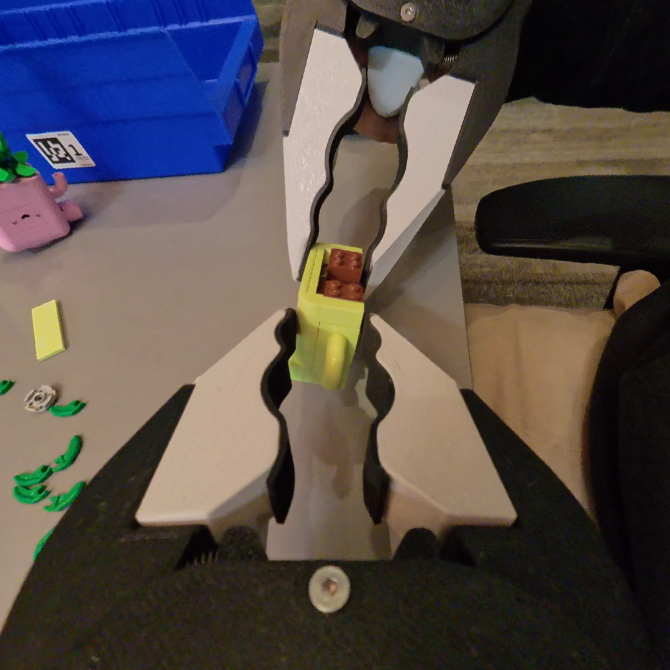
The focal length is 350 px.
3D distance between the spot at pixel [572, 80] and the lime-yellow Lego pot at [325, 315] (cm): 24.0
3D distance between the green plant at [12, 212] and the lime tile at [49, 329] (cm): 9.7
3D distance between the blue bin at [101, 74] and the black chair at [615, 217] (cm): 39.1
